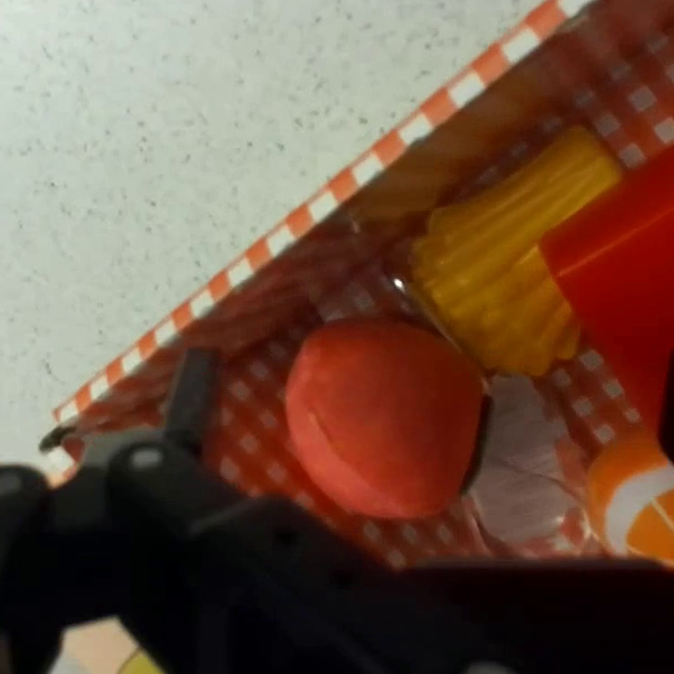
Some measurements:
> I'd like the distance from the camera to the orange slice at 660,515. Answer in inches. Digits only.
8.0
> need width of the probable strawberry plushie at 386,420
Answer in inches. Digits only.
1.9
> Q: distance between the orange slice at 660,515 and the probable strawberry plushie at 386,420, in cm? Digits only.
7.5
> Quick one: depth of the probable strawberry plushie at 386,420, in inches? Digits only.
7.5
